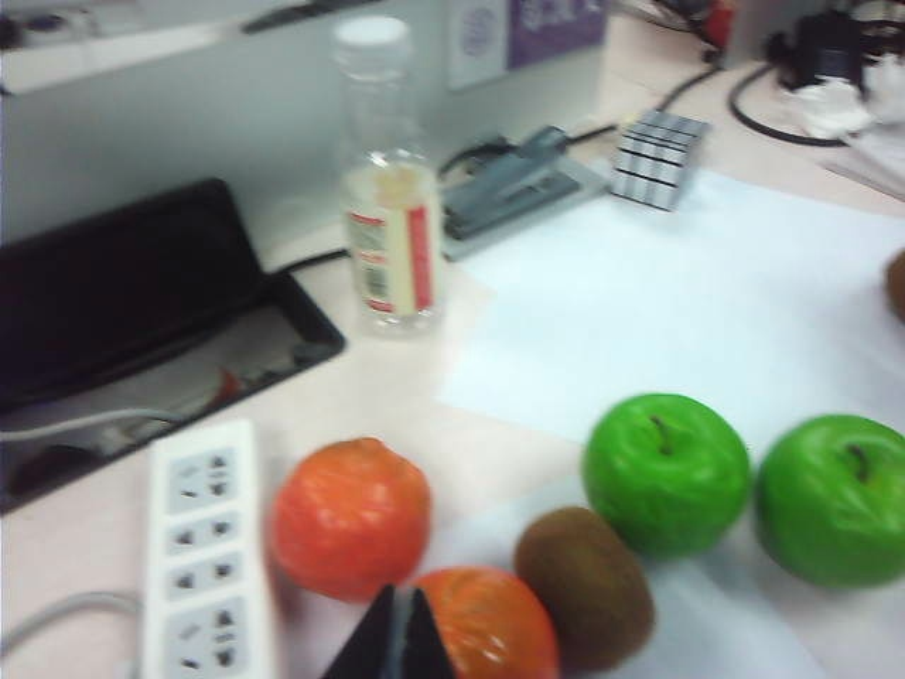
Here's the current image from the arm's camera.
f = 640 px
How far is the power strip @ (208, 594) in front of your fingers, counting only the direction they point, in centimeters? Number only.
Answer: 13.3
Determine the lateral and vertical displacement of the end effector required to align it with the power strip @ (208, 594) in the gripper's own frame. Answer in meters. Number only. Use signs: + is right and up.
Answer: [-0.107, -0.162]
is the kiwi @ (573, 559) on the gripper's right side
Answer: Yep
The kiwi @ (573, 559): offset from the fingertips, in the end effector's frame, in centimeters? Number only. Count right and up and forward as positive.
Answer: [5.5, -13.7, 13.3]
